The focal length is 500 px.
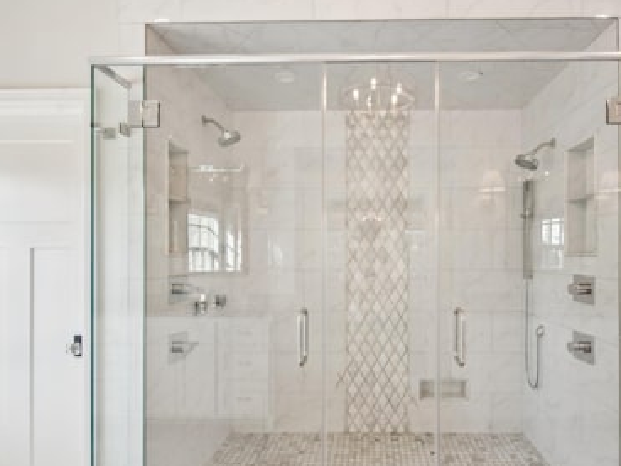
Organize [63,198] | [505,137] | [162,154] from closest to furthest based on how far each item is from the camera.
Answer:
1. [505,137]
2. [162,154]
3. [63,198]

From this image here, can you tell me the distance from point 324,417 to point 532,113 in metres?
1.44

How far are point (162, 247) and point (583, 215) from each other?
1.73m

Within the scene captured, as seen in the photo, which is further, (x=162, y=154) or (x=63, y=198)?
(x=63, y=198)

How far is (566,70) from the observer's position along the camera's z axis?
6.08 ft

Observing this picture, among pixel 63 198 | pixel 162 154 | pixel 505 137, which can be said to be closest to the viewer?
pixel 505 137

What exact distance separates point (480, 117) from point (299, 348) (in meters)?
1.14

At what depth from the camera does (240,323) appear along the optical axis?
2042 millimetres

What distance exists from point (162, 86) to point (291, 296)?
40.0 inches

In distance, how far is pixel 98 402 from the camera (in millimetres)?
2188

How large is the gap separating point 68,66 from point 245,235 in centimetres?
119

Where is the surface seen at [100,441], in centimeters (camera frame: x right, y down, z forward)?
(-86, 87, 219)

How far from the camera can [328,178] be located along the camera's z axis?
6.43ft

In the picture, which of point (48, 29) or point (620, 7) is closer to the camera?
point (620, 7)

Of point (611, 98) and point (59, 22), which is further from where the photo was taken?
point (59, 22)

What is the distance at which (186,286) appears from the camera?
2.15 m

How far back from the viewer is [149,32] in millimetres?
2371

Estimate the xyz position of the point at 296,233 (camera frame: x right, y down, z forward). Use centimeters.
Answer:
(-5, 0, 198)

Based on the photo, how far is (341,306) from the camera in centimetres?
195

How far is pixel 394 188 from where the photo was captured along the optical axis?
1.93 metres

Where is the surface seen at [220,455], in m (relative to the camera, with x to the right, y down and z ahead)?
(-0.35, 0.90, 2.05)

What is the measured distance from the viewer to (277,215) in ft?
6.53

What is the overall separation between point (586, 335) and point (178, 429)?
1.72 metres
